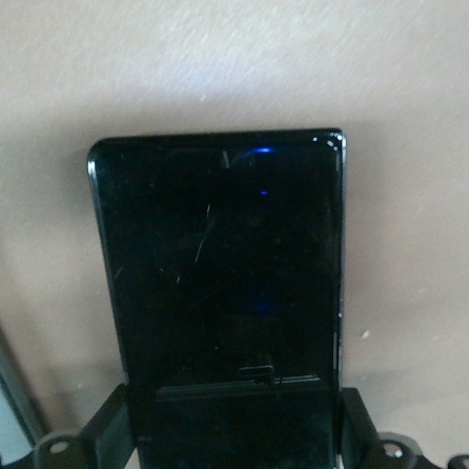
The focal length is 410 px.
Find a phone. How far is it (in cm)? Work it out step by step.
Pixel: (220, 225)
Endpoints: (114, 316), (341, 316)
Apparent size = 341 - 114 = 227 px
Actual size: about 6.8 cm
Depth = focal length * actual size / apparent size = 410 * 6.8 / 227 = 12.3 cm
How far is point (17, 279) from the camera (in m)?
0.130
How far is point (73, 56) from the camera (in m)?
0.109
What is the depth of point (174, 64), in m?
0.111
